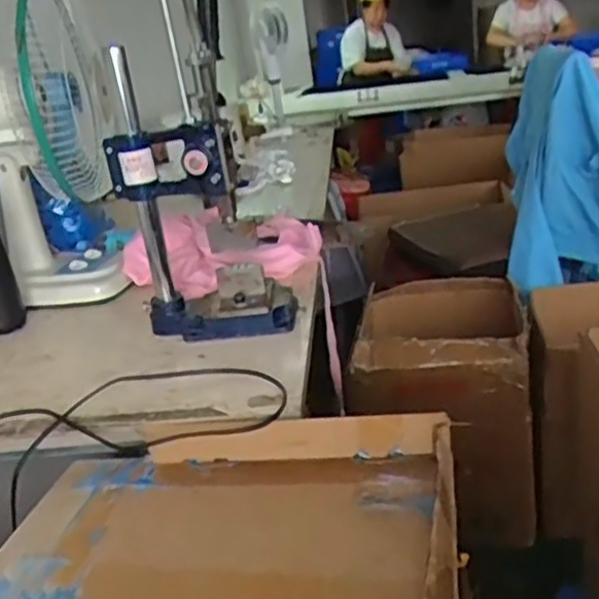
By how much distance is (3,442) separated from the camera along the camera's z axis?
794mm

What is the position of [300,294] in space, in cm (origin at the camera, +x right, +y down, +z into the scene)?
(0.1, -0.7, 109.2)

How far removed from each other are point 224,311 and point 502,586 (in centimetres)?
90.7

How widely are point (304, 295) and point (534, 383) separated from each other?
61.2 cm

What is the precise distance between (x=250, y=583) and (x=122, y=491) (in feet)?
0.674

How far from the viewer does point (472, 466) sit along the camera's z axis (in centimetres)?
145.9

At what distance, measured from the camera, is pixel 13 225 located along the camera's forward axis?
49.29 inches

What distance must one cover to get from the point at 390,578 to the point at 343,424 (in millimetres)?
183

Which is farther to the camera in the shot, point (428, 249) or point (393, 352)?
point (428, 249)

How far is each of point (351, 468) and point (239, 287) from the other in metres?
0.372

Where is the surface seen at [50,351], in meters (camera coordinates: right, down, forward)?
(-0.350, 0.073, 1.022)

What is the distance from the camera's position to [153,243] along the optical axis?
3.315 feet

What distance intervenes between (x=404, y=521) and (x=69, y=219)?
1.062m

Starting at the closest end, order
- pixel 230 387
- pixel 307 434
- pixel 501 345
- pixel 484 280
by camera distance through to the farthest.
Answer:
1. pixel 307 434
2. pixel 230 387
3. pixel 501 345
4. pixel 484 280

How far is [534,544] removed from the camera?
4.965 feet

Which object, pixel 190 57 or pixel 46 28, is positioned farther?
pixel 46 28

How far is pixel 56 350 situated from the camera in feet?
3.358

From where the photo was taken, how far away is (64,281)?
4.001 ft

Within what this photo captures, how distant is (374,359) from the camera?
1.440 m

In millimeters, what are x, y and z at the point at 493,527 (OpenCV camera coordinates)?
(412, 484, 1504)

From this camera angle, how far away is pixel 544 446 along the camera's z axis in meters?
1.496

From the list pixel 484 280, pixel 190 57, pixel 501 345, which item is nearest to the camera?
pixel 190 57

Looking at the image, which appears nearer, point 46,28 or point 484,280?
point 46,28
